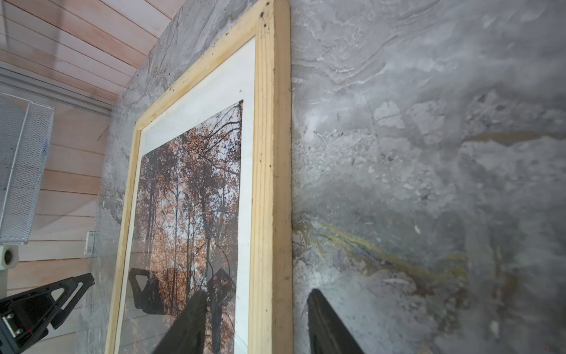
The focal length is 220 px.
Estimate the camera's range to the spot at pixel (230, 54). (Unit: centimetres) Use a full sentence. The spot at pixel (230, 54) is at a depth of 20.6 cm.
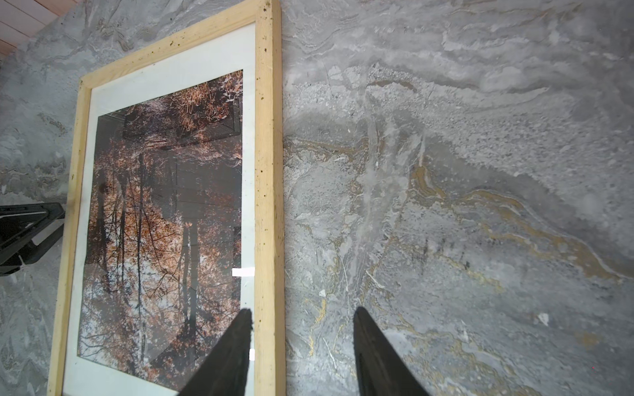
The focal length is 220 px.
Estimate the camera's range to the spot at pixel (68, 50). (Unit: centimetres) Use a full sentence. The spot at pixel (68, 50) is at a depth of 40.5 cm.
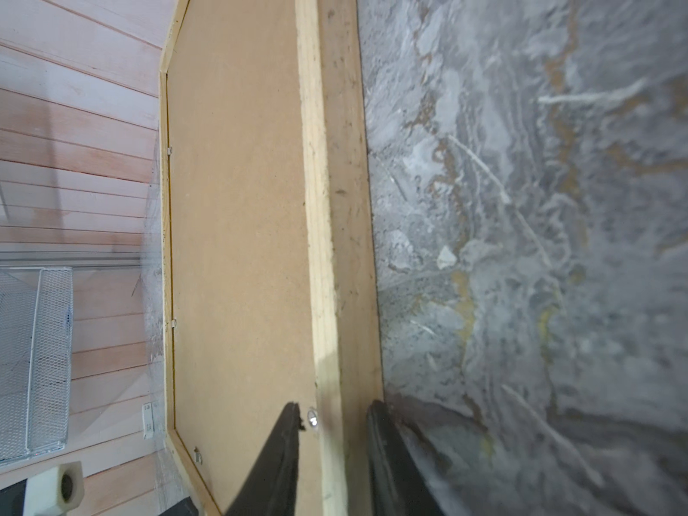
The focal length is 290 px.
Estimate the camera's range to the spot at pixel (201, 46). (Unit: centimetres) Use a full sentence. The spot at pixel (201, 46) is at a depth of 25.0 cm.
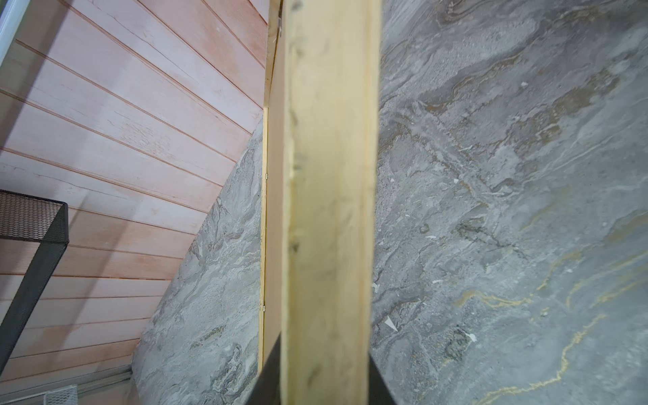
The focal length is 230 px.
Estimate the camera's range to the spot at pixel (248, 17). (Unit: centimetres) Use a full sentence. The spot at pixel (248, 17) is at a depth of 46.5 cm.
